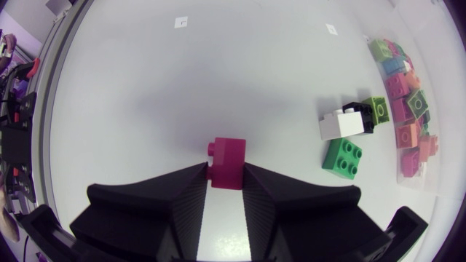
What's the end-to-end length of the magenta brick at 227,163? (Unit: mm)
Roughly 32 mm.
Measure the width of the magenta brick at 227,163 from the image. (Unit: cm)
Roughly 2.1 cm.
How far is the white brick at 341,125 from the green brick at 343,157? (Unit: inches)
Roughly 1.2 in.
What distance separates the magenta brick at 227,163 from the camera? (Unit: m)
Roughly 0.102 m.
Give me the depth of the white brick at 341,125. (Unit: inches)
Roughly 4.4 in.
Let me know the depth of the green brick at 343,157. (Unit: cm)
Roughly 11.9 cm.
